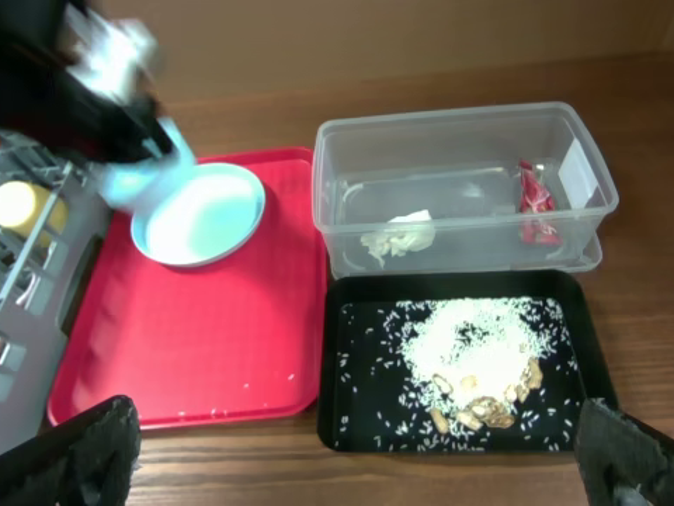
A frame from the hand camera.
camera to the spot at pixel (441, 167) distance pls 0.617 metres
camera to the spot at pixel (263, 300) distance pls 0.542 metres
camera to the spot at pixel (624, 28) distance pls 0.722 metres
camera to the spot at pixel (207, 413) distance pls 0.464 metres
camera to the spot at pixel (475, 467) distance pls 0.399 metres
